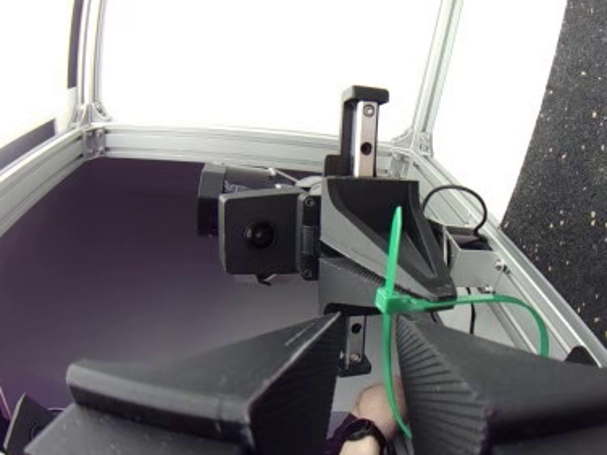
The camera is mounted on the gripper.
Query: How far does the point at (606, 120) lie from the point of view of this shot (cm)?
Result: 25.9
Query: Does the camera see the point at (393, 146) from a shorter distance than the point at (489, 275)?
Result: Nope
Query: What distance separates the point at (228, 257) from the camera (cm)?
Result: 20.7
